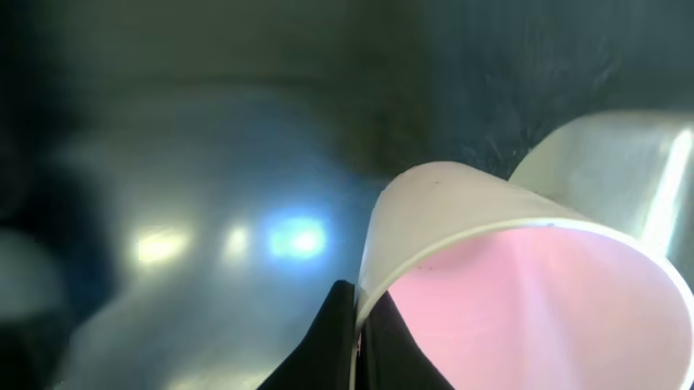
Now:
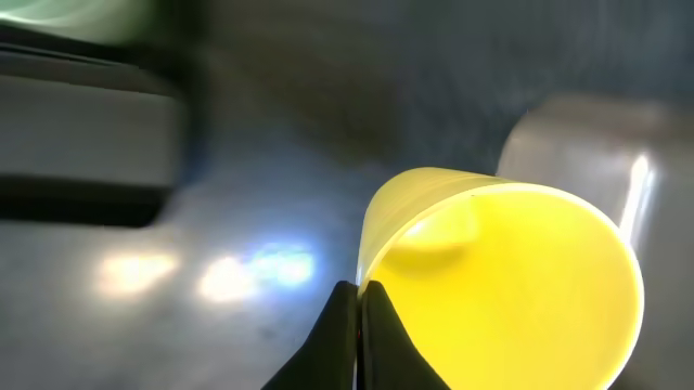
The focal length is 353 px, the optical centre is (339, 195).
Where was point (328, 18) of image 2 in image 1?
[261, 85]
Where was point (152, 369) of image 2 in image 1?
out of view
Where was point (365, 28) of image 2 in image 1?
[310, 90]
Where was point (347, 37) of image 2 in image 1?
[288, 104]
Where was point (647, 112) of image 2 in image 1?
[669, 131]
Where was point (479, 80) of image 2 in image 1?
[459, 129]
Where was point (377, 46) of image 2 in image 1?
[327, 108]
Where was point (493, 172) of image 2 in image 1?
hidden
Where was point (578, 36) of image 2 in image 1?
[584, 56]
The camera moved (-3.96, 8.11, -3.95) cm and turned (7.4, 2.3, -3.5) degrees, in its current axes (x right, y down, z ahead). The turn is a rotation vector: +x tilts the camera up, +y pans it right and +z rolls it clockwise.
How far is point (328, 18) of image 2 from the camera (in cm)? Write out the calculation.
In image 1: (261, 85)
Lens distortion: small
Corrected for the turn = (261, 85) rotated by (-7.4, -2.3, 3.5) degrees = (254, 128)
Parallax in y = 128 − 18 = 110 px
Pixels from centre = 128 − 195 = -67 px
Depth = (focal length × move down − pixels from centre × move ahead) ÷ parallax = (353 × 8.11 − (-67) × (-3.95)) ÷ 110 = (2862.83 − 264.65) ÷ 110 = 2598.18 ÷ 110 = 23.6 cm
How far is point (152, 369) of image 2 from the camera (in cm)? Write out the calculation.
In image 1: out of view, so can't triangulate
Depth by eye ≈ 23.9 cm
